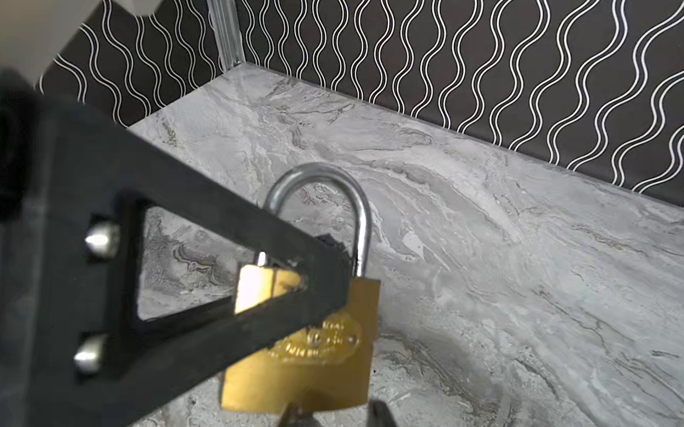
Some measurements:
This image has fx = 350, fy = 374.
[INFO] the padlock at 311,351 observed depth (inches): 4.2
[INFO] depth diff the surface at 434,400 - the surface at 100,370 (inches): 8.4
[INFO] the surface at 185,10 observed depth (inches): 24.8
